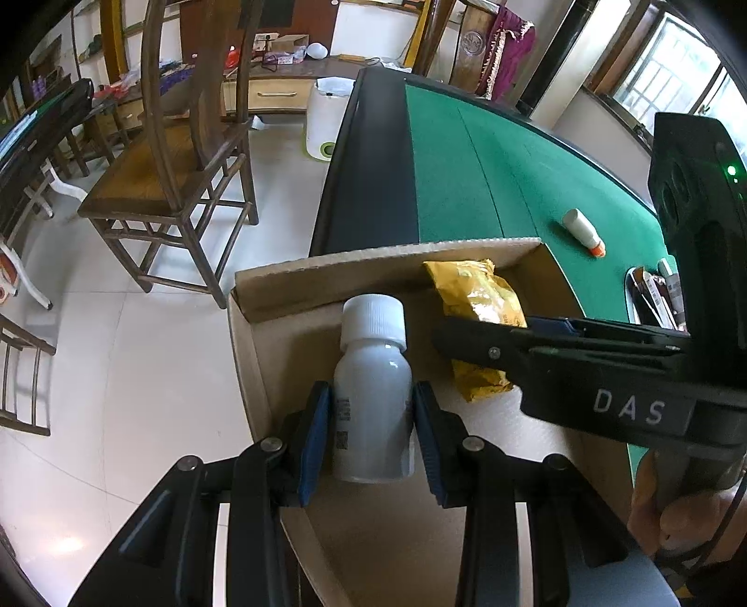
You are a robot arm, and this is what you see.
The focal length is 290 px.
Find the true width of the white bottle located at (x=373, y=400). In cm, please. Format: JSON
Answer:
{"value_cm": 3.1}
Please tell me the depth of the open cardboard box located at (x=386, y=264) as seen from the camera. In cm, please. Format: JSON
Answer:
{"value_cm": 13.3}
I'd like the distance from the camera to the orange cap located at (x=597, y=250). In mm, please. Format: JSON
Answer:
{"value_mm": 250}
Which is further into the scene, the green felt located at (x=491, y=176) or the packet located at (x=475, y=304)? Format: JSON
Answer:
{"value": "green felt"}
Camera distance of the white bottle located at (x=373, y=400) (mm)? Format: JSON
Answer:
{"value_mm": 101}
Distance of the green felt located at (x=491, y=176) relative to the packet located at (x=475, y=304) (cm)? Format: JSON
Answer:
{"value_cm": 21.6}
